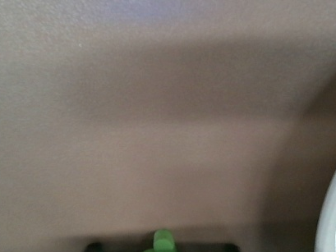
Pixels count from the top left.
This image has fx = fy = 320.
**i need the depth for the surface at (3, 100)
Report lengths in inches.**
5in

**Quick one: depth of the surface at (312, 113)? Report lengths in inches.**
5in

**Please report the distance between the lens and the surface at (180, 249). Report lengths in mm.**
152mm

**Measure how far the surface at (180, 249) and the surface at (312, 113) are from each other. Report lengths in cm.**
9cm

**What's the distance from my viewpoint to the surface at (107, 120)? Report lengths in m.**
0.14m

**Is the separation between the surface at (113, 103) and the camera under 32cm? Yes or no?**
Yes

